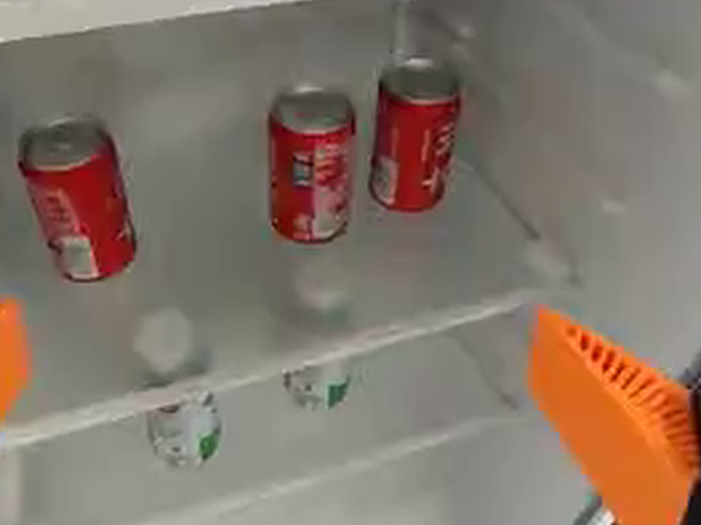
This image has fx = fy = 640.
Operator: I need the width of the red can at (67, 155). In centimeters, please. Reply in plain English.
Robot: Probably around 5.5 cm.
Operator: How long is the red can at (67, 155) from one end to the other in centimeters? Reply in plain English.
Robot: That's around 10.5 cm.
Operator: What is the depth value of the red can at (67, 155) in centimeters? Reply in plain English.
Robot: Close to 37.9 cm.
